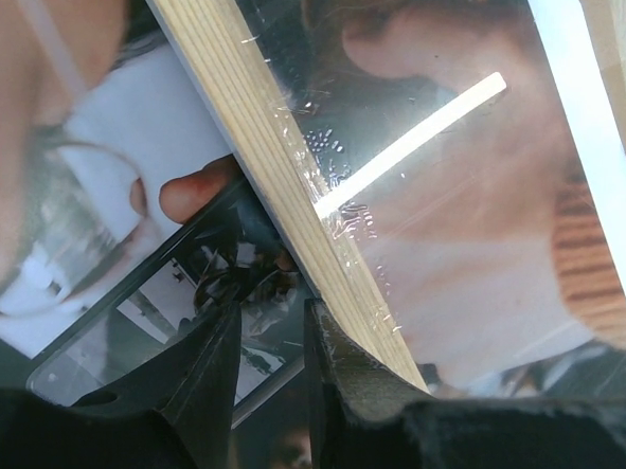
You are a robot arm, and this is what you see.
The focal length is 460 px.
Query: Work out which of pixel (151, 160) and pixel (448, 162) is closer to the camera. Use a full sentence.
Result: Weighing pixel (151, 160) against pixel (448, 162) for camera distance, the nearer is pixel (151, 160).
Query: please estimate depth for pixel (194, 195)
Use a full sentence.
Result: The camera is separated from pixel (194, 195) by 14.0cm.
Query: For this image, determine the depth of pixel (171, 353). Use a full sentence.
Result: Pixel (171, 353) appears at a camera distance of 9.6cm.
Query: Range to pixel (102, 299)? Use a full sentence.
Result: Pixel (102, 299) is at a depth of 14.1cm.
